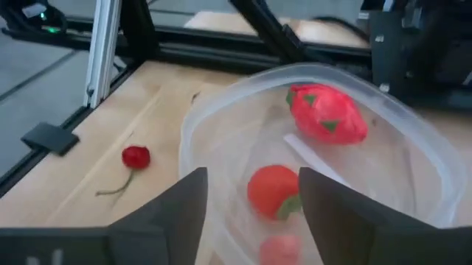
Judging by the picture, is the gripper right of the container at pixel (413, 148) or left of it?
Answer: Left
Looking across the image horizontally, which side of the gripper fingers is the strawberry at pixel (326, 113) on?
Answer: Right
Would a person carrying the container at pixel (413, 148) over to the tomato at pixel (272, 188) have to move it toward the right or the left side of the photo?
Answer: Left
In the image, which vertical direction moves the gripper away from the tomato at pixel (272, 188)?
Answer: Up
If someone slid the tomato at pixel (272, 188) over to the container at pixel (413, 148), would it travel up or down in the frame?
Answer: Up
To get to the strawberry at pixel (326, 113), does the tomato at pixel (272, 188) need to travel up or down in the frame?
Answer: Up
